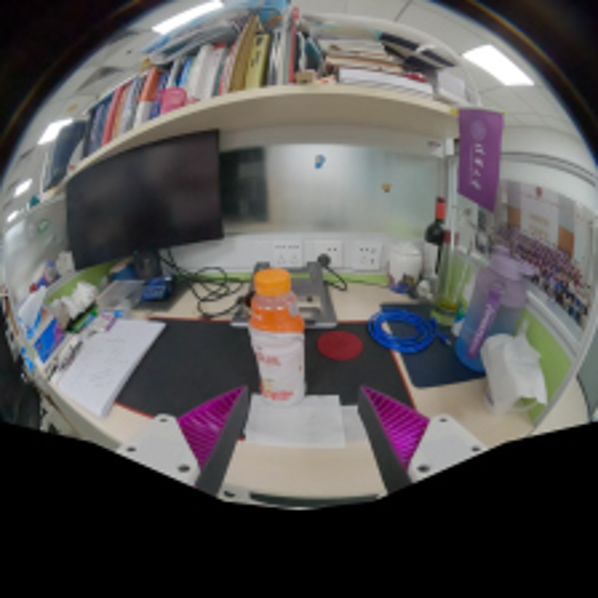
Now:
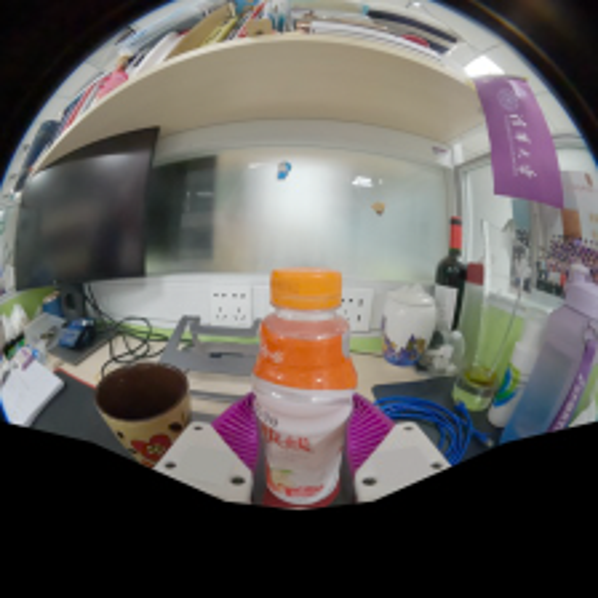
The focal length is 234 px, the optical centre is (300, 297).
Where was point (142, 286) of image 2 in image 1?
[216, 246]
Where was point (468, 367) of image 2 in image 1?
[440, 296]
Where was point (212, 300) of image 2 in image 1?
[274, 251]
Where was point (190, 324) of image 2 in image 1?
[262, 268]
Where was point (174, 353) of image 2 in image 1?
hidden
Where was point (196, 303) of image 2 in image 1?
[261, 253]
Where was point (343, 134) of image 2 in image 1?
[361, 134]
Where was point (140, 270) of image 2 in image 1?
[218, 235]
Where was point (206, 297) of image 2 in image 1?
[270, 249]
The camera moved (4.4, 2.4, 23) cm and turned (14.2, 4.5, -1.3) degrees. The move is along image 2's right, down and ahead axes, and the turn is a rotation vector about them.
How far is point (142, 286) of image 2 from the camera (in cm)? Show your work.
Match in image 1: (216, 246)
Lens distortion: too large to triangulate
Depth: about 42.7 cm
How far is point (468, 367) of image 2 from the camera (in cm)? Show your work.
Match in image 1: (440, 296)
Lens distortion: too large to triangulate
Depth: about 27.7 cm
